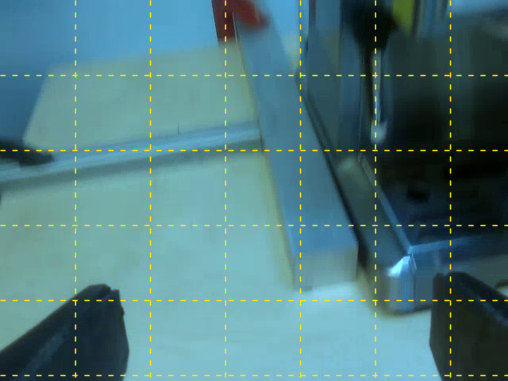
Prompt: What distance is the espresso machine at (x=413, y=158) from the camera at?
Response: Seen from the camera, the espresso machine at (x=413, y=158) lies at a depth of 41.3 centimeters.

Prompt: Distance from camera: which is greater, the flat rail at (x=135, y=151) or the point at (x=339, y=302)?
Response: Between the flat rail at (x=135, y=151) and the point at (x=339, y=302), the more distant from the lens is the flat rail at (x=135, y=151).

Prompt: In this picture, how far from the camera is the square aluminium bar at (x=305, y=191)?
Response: The camera depth at the square aluminium bar at (x=305, y=191) is 40.6 centimeters.

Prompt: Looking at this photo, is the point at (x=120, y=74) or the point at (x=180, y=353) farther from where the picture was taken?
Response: Between the point at (x=120, y=74) and the point at (x=180, y=353), the greater distance from the camera belongs to the point at (x=120, y=74).

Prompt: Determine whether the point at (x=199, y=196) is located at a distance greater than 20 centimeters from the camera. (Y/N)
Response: Y

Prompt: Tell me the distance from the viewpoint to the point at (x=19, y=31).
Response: The camera sees the point at (x=19, y=31) at a depth of 71.1 centimeters.

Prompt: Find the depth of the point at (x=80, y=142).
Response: The point at (x=80, y=142) sits 56.9 centimeters from the camera.

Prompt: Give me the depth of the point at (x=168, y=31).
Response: The distance between the lens and the point at (x=168, y=31) is 73.1 centimeters.

